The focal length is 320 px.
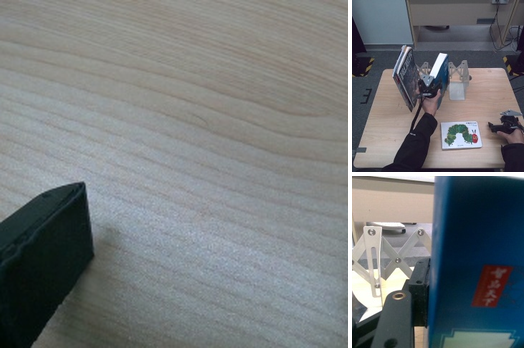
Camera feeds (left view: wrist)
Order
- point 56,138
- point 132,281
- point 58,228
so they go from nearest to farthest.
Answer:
point 58,228 → point 132,281 → point 56,138

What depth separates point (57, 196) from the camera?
0.078 meters

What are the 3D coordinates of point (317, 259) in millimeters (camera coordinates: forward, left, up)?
(91, -43, -26)

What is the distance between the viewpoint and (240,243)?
96mm

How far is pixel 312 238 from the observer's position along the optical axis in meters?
0.093

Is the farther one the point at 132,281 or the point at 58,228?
the point at 132,281

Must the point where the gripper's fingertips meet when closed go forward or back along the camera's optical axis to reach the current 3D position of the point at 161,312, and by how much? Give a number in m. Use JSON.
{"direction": "back", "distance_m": 0.020}

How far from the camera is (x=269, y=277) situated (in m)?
0.090

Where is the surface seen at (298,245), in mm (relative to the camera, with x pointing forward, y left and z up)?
(93, -38, -22)

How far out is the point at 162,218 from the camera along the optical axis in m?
0.103

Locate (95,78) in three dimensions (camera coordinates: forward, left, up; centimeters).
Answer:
(13.3, 3.2, 3.9)

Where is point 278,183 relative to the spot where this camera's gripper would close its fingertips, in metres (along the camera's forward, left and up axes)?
(-0.008, -0.013, 0.003)

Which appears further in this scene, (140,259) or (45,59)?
(45,59)

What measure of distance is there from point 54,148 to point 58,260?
0.058m

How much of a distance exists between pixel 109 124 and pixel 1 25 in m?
0.080

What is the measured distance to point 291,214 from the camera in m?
0.098

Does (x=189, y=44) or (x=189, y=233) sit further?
(x=189, y=44)

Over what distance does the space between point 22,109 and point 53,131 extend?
1.8cm

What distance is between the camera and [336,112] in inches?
4.42

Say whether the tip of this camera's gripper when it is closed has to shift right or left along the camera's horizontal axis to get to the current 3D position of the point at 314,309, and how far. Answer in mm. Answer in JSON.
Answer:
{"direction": "right", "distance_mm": 17}

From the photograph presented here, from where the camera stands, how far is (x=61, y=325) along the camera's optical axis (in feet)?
0.304

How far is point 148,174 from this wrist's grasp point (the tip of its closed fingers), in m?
0.032

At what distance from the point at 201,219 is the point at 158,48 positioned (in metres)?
0.079

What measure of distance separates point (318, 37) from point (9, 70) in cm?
13.2

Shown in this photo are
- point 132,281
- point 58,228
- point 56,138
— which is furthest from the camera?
point 56,138

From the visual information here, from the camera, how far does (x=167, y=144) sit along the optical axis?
0.377ft

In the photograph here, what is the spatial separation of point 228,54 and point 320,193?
70mm
